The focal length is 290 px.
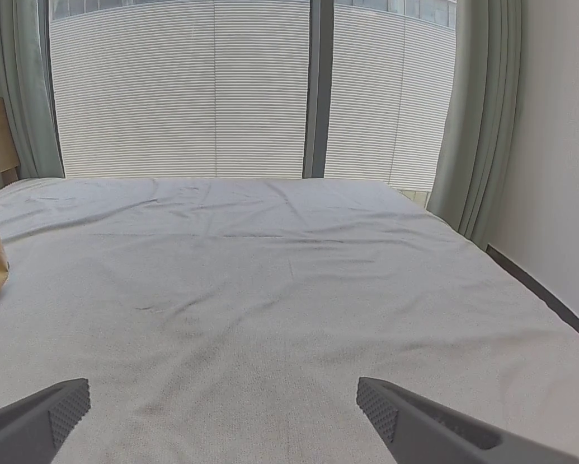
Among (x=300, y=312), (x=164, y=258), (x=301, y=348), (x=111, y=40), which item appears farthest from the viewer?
(x=111, y=40)

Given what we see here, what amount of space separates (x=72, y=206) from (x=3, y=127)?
0.789 metres

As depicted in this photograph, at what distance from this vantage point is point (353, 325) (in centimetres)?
49.1

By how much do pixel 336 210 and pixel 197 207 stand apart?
480mm

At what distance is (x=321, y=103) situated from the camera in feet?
4.392

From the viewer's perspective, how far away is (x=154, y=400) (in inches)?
12.20

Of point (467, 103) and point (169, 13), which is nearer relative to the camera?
point (169, 13)

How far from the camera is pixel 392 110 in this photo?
1.429m

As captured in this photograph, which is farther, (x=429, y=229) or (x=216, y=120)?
(x=216, y=120)

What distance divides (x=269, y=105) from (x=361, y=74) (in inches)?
19.20

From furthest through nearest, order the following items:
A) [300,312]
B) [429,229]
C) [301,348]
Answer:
1. [429,229]
2. [300,312]
3. [301,348]

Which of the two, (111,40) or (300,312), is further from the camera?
(111,40)

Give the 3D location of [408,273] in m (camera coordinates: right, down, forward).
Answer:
(0.284, 0.096, 0.679)

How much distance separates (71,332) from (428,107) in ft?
5.711

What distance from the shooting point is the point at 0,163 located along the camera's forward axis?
3.161 feet

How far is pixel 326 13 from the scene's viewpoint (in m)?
1.168

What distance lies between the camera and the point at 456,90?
1336 mm

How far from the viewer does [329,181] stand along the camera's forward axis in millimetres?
1405

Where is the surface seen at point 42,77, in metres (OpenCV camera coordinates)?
(-1.169, -0.789, 0.987)

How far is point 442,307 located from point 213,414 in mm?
475

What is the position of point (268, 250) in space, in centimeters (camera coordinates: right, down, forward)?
(-5.0, 4.6, 71.5)

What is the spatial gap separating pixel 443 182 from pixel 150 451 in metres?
1.660

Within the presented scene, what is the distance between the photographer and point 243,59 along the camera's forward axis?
1.319 m
